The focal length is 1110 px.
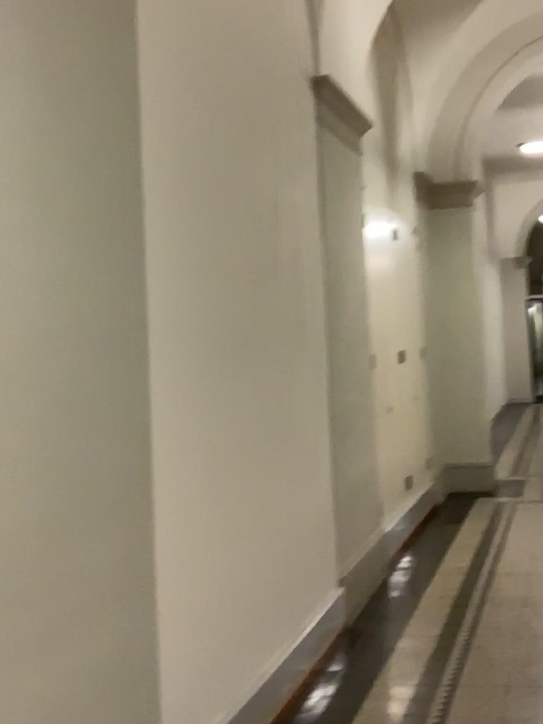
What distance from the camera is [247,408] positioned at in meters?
4.46

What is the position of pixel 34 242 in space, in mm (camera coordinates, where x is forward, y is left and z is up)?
(2804, 595, 303)

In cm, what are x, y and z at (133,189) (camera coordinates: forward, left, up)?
(355, 45, 55)

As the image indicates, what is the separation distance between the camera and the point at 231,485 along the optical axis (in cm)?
431

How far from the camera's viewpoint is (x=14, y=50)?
272cm

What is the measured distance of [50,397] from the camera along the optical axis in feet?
9.46

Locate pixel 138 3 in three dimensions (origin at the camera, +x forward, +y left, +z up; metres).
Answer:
(3.55, 0.44, 1.17)

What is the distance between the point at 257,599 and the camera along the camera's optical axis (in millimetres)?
4492

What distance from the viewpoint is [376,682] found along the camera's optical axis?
493 cm

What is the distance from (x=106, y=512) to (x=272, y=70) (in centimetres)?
214

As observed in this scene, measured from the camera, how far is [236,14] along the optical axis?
4566 mm

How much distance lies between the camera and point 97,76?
128 inches

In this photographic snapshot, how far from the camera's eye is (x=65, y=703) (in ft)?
9.83
